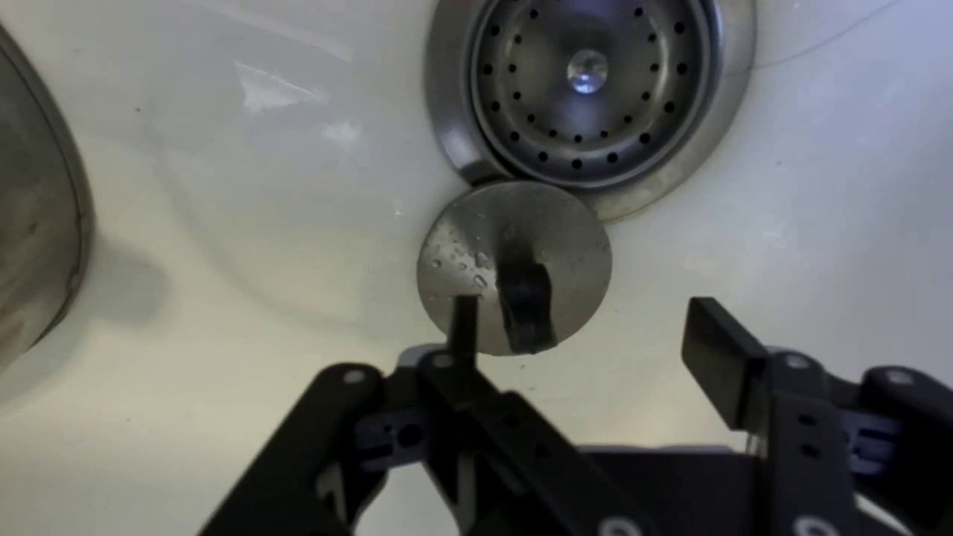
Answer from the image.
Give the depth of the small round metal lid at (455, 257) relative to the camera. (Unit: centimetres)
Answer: approximately 20.2 cm
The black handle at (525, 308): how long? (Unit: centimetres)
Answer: approximately 3.2 cm
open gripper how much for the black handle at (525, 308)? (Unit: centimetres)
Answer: approximately 1.7 cm
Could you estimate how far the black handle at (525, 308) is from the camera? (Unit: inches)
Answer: approximately 7.1 in
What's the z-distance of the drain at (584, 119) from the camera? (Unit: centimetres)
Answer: approximately 19.3 cm
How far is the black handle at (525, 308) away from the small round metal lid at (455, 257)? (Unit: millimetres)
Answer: approximately 36 mm
